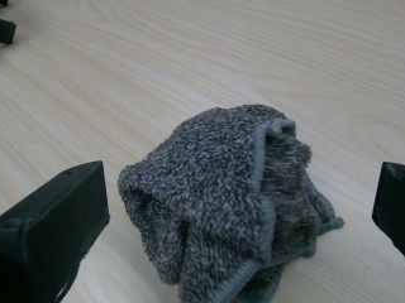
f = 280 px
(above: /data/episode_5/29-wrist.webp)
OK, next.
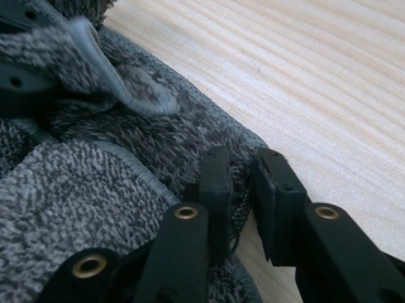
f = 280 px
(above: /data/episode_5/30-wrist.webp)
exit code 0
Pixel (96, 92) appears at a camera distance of 3.6 inches.
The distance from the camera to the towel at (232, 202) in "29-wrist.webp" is 4.1 inches.
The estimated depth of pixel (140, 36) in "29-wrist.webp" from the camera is 11.7 inches.
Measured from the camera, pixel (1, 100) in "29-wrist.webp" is 10.3 inches away.
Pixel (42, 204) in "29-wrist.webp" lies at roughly 2.5 inches from the camera.
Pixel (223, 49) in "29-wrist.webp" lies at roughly 10.5 inches from the camera.
